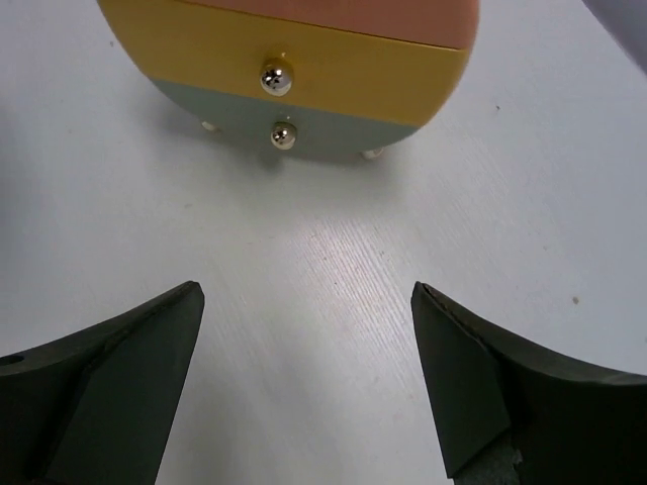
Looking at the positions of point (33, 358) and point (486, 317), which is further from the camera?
point (486, 317)

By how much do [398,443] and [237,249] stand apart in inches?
8.66

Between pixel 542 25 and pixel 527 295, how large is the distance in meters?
0.307

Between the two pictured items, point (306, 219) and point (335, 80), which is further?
point (306, 219)

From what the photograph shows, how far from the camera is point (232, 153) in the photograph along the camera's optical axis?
0.386 meters

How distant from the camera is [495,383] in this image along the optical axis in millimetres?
81

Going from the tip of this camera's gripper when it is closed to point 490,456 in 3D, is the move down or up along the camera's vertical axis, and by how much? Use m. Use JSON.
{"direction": "down", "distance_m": 0.028}

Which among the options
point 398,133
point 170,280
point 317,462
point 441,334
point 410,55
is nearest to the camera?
point 441,334

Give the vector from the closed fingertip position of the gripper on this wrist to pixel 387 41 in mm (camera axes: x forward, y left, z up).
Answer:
(62, -41, 128)

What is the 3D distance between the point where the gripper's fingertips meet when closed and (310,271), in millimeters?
214

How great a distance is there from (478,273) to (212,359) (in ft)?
0.831

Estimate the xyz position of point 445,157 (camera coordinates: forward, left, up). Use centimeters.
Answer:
(39.5, -12.2, 9.2)

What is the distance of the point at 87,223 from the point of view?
0.364 meters

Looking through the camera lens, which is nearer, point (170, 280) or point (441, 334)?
point (441, 334)

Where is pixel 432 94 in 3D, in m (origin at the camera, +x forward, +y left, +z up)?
(0.244, -0.067, 0.096)

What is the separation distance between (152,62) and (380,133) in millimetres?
172

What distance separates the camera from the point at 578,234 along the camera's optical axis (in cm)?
38.3

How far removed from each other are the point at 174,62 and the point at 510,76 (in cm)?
34.3

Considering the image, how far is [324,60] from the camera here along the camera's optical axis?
232mm

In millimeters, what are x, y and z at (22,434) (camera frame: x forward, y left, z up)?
(62, 48, -30)

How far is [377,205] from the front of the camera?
0.380 metres

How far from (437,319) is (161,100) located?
14.92 inches

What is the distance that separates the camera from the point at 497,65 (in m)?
0.423

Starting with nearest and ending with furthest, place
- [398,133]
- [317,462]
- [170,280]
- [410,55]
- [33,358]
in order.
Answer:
[33,358] < [410,55] < [398,133] < [317,462] < [170,280]

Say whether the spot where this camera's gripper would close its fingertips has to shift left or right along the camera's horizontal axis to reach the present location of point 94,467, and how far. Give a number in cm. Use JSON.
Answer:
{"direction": "left", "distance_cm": 4.2}

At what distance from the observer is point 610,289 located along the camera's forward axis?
14.67 inches

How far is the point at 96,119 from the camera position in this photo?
38.8cm
